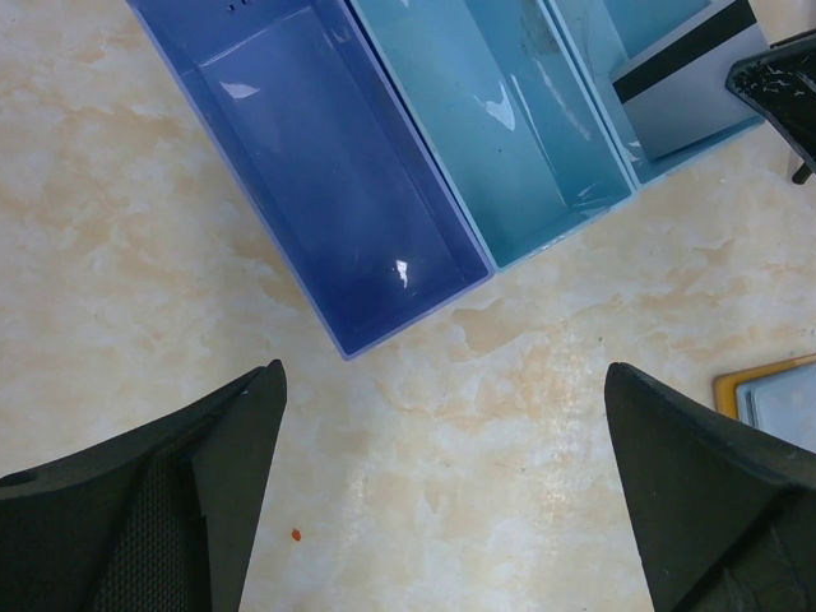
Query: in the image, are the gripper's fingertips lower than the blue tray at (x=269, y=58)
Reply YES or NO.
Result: YES.
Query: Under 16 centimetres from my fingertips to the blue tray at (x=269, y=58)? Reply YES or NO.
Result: NO.
